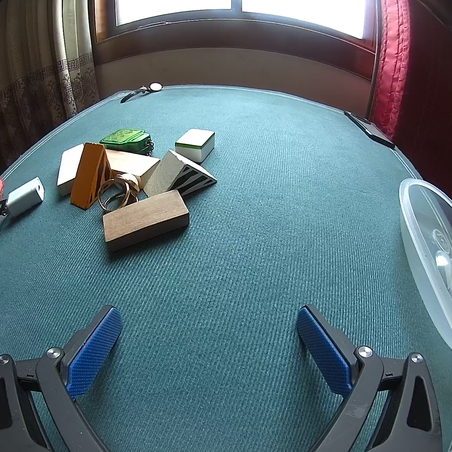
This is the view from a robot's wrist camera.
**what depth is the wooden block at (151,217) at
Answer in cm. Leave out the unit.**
14

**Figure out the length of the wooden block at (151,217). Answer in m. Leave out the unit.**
0.06

